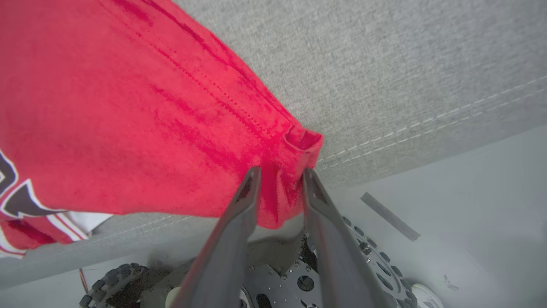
The z-distance from the camera to the point at (x=405, y=86) is 11.2 cm.
The distance from the camera to the point at (x=248, y=68) comes out to 11.0 cm.
Along the camera's viewing axis, the point at (x=383, y=119) is 11.8 cm out.
